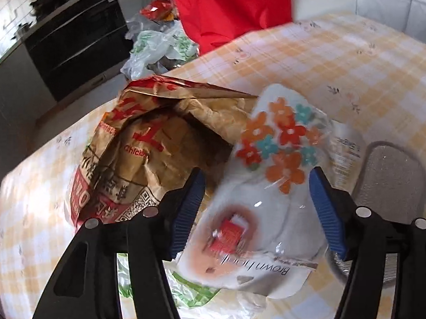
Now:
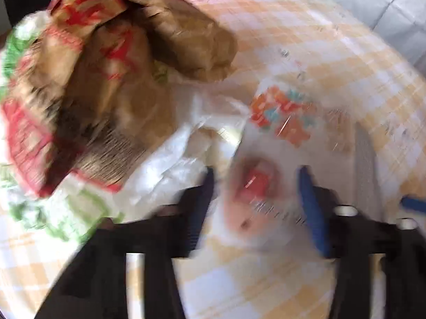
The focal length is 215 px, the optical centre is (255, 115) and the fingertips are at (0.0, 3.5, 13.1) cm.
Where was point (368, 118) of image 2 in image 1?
[422, 130]
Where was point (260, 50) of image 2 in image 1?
[313, 94]
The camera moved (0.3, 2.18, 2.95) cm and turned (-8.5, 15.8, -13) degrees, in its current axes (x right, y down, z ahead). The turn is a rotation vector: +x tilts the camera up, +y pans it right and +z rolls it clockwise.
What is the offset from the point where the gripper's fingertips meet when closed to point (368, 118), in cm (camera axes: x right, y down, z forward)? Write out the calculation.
In image 1: (422, 130)
Lens distortion: too large to triangulate
Estimated depth ≈ 26.8 cm
Right of the camera ≈ 15.6 cm
Down from the camera ≈ 0.4 cm
From the fingertips = (right, down, depth) - fingertips = (15.6, 0.4, 26.8) - (0.0, 3.5, 13.1) = (15.6, -3.1, 13.7) cm
If I closed now, would that point be between the fingertips? no
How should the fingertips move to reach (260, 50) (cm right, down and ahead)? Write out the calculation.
In image 1: (313, 94)
Lens distortion: too large to triangulate
Estimated depth ≈ 29.4 cm
Right of the camera ≈ 0.7 cm
Down from the camera ≈ -9.2 cm
From the fingertips = (right, down, depth) - fingertips = (0.7, -9.2, 29.4) - (0.0, 3.5, 13.1) = (0.7, -12.7, 16.3) cm
If I closed now, would that point be between the fingertips? no
